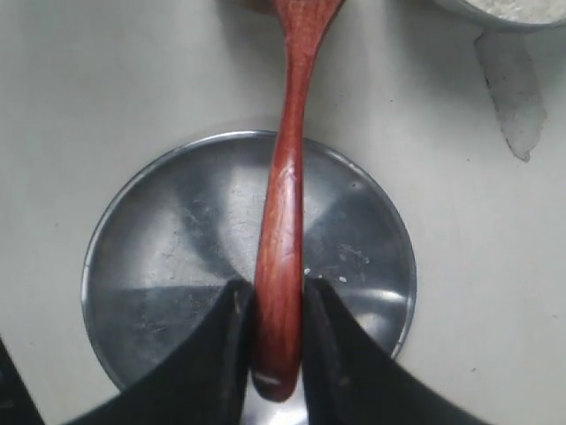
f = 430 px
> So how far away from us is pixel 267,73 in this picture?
10.0 in
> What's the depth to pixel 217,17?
9.7 in
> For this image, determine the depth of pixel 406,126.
10.6 in
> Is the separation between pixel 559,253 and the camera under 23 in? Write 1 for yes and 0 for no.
1
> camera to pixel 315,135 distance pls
10.4 in
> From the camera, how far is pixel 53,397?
11.1 in
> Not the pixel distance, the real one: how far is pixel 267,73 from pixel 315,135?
1.8 in
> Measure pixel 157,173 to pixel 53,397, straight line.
6.5 in
